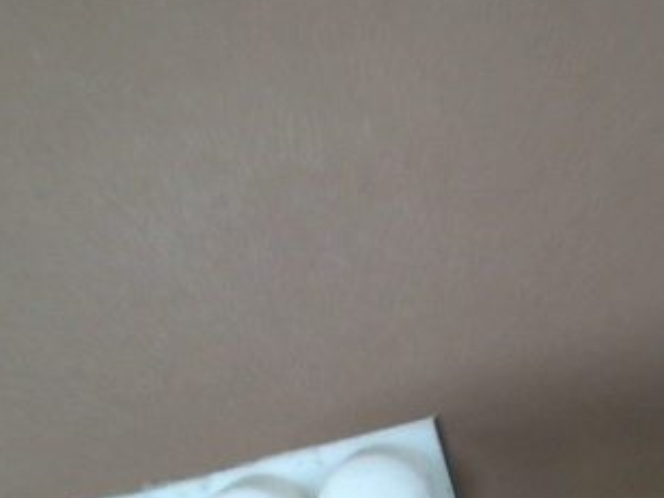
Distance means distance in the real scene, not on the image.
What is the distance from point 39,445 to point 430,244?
0.118 metres

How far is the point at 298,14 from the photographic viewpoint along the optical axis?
22.0 centimetres

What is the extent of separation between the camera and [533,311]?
20.3 cm

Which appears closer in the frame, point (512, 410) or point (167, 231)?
point (512, 410)

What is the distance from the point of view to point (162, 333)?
0.223m

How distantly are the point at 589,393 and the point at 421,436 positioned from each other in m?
0.043

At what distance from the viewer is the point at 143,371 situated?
0.223 metres

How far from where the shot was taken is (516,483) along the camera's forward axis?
200 mm

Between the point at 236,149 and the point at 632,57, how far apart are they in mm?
102

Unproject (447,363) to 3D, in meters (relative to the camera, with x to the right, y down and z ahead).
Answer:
(0.029, 0.029, 0.206)

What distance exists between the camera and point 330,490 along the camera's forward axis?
0.186 meters

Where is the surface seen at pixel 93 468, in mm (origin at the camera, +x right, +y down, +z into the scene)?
(-63, 59, 225)

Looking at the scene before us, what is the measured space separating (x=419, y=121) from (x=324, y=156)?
0.084ft

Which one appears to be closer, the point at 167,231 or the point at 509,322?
the point at 509,322

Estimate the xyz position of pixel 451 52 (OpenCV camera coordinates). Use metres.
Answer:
(0.030, -0.048, 0.211)

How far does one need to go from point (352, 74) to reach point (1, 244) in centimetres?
10.5

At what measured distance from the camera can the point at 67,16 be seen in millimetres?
234

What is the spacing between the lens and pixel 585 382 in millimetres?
199

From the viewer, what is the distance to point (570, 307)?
20.1 cm

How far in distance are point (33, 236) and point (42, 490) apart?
6.8 centimetres
